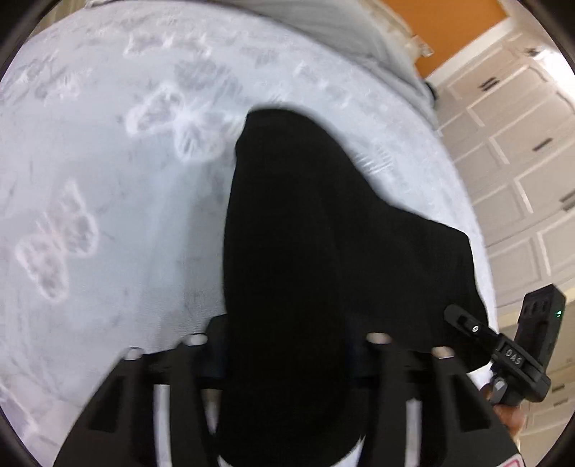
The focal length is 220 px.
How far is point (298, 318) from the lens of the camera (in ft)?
0.292

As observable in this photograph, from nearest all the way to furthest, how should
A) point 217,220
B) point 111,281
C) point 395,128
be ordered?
1. point 111,281
2. point 217,220
3. point 395,128

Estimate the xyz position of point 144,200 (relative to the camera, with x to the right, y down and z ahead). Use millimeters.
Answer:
(-92, -26, 118)

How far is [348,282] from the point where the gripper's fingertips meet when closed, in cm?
5.6

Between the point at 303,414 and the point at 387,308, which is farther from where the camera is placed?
the point at 387,308

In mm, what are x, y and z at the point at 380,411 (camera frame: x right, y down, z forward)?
(25, 46, 43)

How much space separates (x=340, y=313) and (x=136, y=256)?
0.113 metres

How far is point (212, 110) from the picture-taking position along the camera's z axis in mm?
175

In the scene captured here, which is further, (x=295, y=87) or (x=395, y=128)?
(x=395, y=128)

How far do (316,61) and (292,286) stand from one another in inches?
21.25

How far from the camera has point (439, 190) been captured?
439 mm

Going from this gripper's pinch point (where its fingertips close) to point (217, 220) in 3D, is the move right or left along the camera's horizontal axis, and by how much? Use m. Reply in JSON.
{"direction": "left", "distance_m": 0.046}

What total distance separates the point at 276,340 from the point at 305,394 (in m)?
0.026

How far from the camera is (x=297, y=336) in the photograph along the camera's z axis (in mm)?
85

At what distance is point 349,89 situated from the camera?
1.306ft

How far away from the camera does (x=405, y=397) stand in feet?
0.153

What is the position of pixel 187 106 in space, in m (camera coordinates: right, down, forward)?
(-0.095, -0.126, 0.163)

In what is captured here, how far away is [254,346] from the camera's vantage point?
0.081 metres

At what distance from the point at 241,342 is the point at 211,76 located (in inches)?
10.62

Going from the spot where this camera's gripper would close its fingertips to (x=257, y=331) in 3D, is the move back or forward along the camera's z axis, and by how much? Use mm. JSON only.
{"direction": "back", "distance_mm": 46}

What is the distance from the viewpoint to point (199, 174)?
14.6cm

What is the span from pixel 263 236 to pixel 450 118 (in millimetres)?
2226

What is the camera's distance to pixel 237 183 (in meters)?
0.129

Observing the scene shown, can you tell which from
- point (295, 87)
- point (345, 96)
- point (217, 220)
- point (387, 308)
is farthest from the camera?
point (345, 96)

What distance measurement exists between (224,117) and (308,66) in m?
0.308

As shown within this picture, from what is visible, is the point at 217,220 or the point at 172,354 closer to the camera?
the point at 172,354

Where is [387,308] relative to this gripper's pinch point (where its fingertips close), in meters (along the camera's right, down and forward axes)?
(0.083, 0.021, 0.039)
